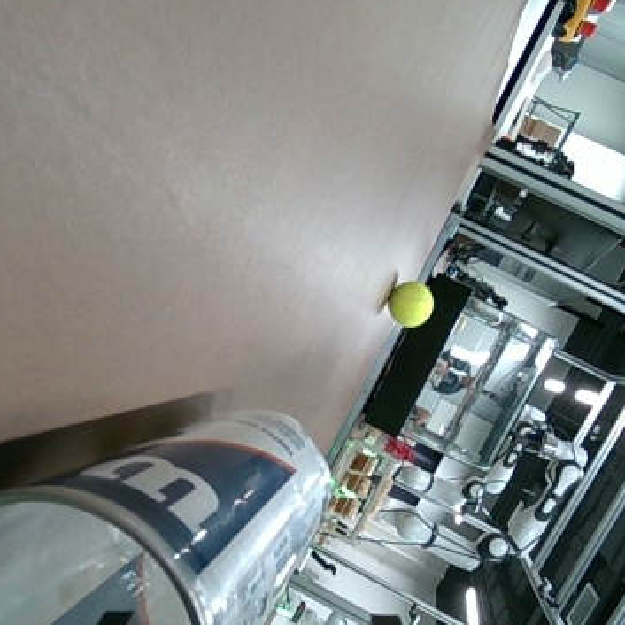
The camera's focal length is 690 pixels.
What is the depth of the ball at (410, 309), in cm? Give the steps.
Physical size ≈ 6.5 cm
Edges: (410, 282), (410, 326)
Size in the image = 326 - 282 = 44 px
Distance = focal length * physical size / size in the image = 690 * 6.5 / 44 = 101.9 cm
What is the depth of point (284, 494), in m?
0.210
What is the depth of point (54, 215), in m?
0.139
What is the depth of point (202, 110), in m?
0.178
